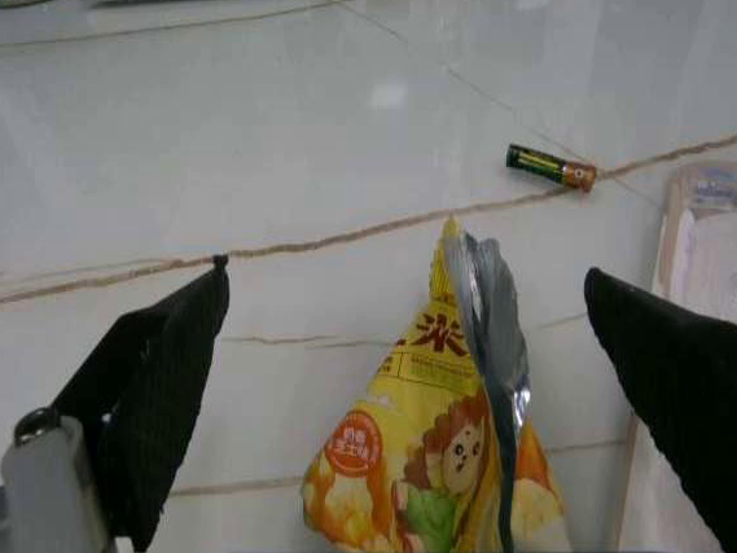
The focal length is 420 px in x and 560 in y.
- spatial distance the small battery located at x=552, y=169 to point x=522, y=36: 153mm
- lens-to-point x=167, y=444 distance: 84mm
- farther from lens, the small battery located at x=552, y=169 or point x=522, y=36: point x=522, y=36
- point x=527, y=183 camera distance: 226mm
